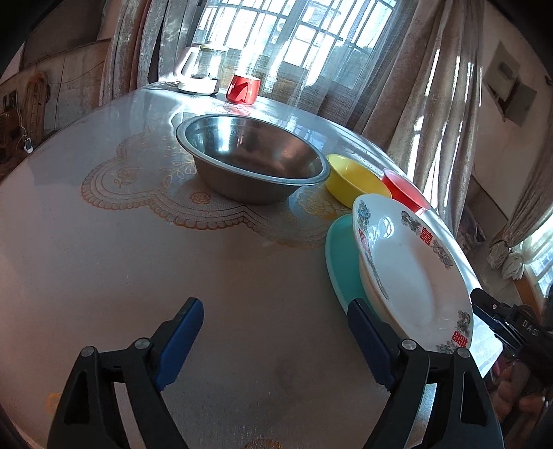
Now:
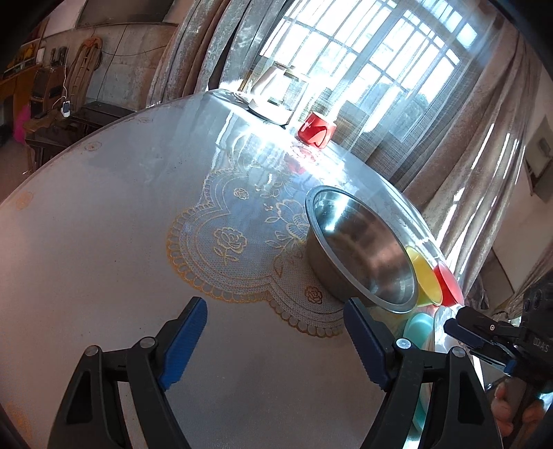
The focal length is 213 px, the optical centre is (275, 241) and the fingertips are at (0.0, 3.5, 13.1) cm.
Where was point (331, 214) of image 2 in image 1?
[219, 136]
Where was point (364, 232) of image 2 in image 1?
[258, 140]
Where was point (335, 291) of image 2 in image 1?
[226, 192]
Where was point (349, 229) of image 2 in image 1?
[243, 143]
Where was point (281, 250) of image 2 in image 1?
[174, 171]
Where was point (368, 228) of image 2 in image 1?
[260, 135]
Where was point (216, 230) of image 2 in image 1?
[120, 169]
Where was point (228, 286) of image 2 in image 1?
[118, 199]
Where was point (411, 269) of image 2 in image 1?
[321, 155]
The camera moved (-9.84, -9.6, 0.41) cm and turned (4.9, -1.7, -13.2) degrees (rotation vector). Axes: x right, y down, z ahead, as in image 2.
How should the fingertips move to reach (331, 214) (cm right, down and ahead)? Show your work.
Same point in image 1: (219, 136)
Lens distortion: significant, but it mostly cancels in the depth
With the camera's turn undone = (219, 136) rotated by (-4.9, 1.7, 13.2) degrees = (250, 149)
Parallax in x = 250 - 331 = -81 px
Pixels from centre = 250 - 275 = -25 px
Depth = (focal length · move right - pixels from centre · move ahead) / parallax = (213 · (-9.84) - (-25) · 0.41) / (-81) = (-2095.92 - (-10.25)) / (-81) = -2085.67 / (-81) = 25.7 cm
Right of the camera ≈ 7.1 cm
Down from the camera ≈ -3.3 cm
Offset = (right, down, depth) - fingertips = (7.1, -3.3, 25.7) - (0.0, 3.5, 13.1) = (7.1, -6.8, 12.6) cm
Between the fingers? no
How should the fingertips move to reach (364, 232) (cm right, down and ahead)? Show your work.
Same point in image 1: (258, 140)
Lens distortion: too large to triangulate
Estimated depth ≈ 28.5 cm
Right of the camera ≈ 12.8 cm
Down from the camera ≈ -1.3 cm
Offset = (right, down, depth) - fingertips = (12.8, -1.3, 28.5) - (0.0, 3.5, 13.1) = (12.8, -4.8, 15.4) cm
Between the fingers? no
